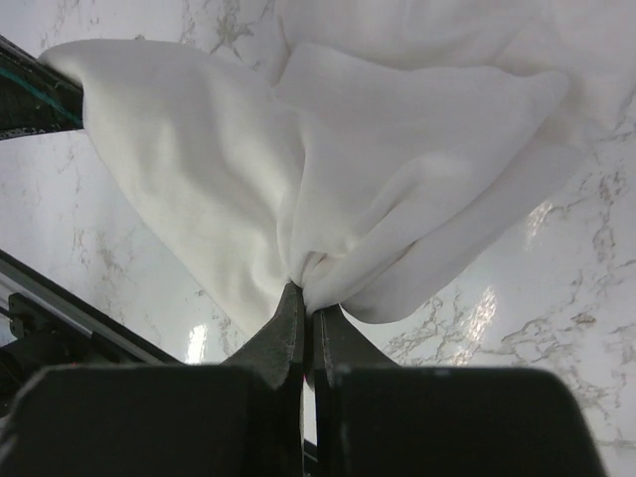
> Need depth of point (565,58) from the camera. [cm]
Estimated at 21.4 cm.
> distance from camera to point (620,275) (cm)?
23.8 cm.
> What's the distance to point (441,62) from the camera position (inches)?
9.3 in.
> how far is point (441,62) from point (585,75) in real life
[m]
~0.078 m
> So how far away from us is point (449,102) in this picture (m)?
0.214 m.
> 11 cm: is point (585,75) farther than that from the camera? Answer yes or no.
Yes.
